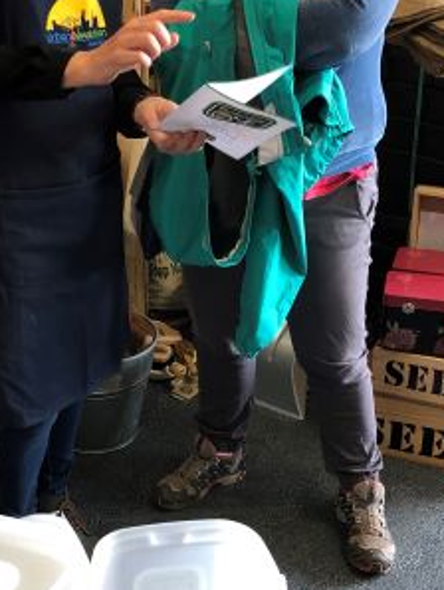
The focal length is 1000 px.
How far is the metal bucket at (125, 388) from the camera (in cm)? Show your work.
Edges: (133, 316), (102, 454)
Physical size ≈ 31.5 cm
Size in pixels = √((133 − 102)² + (454 − 316)²) = 141 px
Depth = focal length × physical size / size in pixels = 1000 × 31.5 / 141 = 223.4 cm
